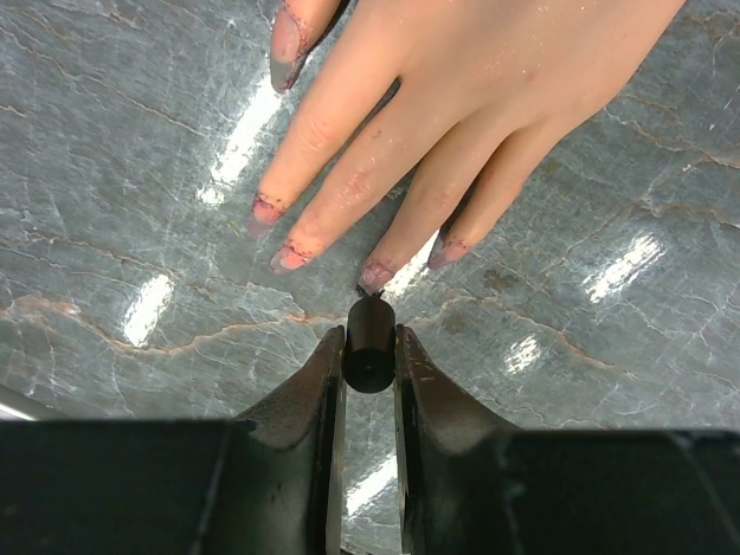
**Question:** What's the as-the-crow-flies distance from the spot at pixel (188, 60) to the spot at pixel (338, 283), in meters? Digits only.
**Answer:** 0.092

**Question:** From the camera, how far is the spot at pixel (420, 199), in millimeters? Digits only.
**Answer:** 148

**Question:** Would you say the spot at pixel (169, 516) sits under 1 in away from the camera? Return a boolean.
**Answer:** False

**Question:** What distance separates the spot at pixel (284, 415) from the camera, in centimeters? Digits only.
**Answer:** 8.2

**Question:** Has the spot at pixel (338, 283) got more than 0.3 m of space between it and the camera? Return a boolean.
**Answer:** False

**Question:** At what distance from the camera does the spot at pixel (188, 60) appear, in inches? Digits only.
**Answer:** 5.8

